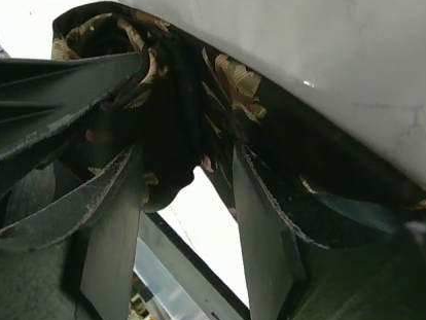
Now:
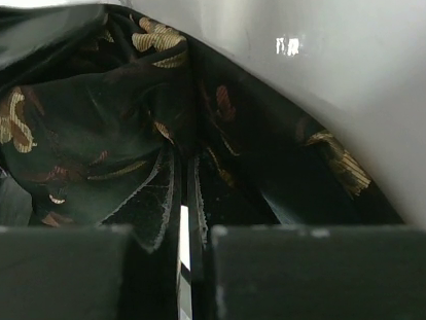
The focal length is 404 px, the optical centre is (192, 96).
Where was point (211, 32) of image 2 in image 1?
[175, 8]
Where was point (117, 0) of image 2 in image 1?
out of view
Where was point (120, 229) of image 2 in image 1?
on the gripper
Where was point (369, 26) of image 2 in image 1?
out of view
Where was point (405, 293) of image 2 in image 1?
on the gripper
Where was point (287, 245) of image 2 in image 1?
on the gripper
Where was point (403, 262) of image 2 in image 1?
on the gripper
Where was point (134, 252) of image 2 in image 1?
on the gripper
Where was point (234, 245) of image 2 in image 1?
on the gripper
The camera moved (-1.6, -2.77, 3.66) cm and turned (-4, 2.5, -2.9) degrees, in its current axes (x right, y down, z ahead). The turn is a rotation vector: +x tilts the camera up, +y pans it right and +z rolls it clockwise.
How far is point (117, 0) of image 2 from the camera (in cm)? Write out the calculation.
Match in image 1: out of view, so can't triangulate
Estimated depth ≈ 14.9 cm
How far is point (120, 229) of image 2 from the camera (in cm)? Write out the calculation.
Match in image 1: it moves with the camera, so can't triangulate
Estimated depth ≈ 3.5 cm
